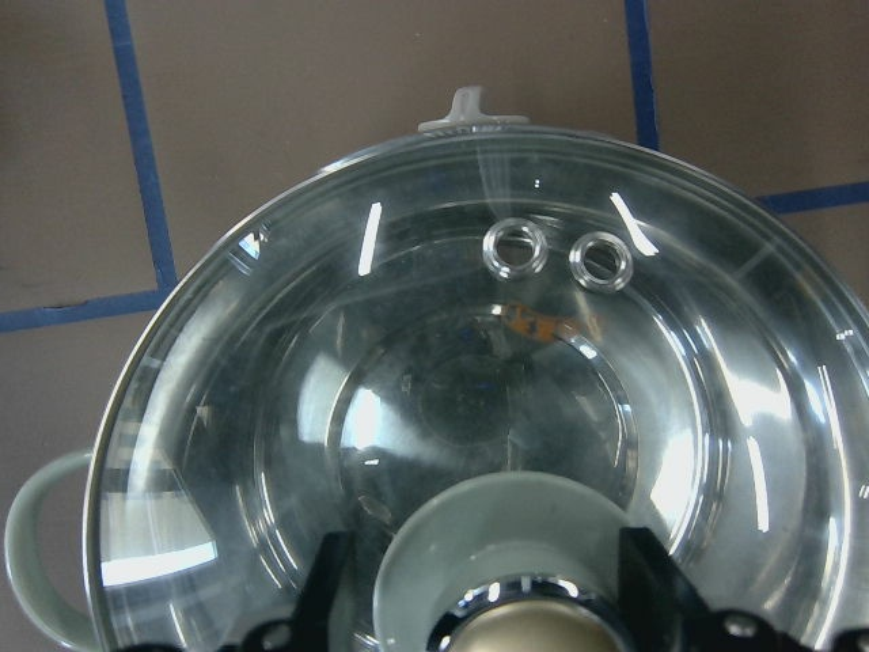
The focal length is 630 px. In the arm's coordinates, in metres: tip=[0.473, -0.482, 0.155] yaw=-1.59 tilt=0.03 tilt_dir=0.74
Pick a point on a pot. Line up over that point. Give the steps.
Pot: pixel (484, 319)
Going straight down, the gripper lands at: (485, 557)
Gap right in the image ≈ 0.005 m
Gap up in the image ≈ 0.055 m
Image right, in the arm's axes = (cos(yaw), sin(yaw)) = (cos(-1.59), sin(-1.59)) = (-0.019, -1.000)
Image up, in the arm's axes = (-sin(yaw), cos(yaw)) = (1.000, -0.019)
Move = gap right * image right + gap up * image up = 0.005 * (-0.019, -1.000) + 0.055 * (1.000, -0.019) = (0.055, -0.006) m
Target = tip + move = (0.473, -0.482) + (0.055, -0.006) = (0.528, -0.488) m
Distance to move = sqrt(0.055^2 + (-0.006)^2) = 0.055 m
Already lined up (within 0.02 m)? 0.055 >= 0.02, so no
